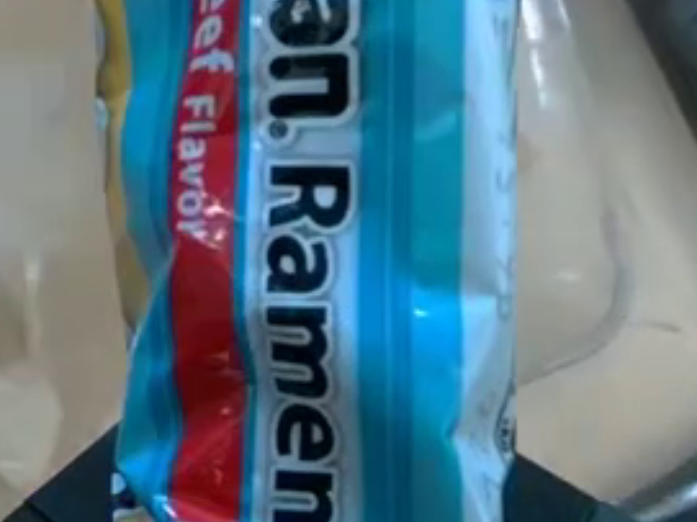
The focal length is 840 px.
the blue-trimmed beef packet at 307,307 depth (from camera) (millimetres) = 62
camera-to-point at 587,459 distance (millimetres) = 302
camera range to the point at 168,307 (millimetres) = 64
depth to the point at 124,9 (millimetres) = 71
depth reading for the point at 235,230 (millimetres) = 63
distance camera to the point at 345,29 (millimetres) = 65
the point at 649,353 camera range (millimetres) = 308
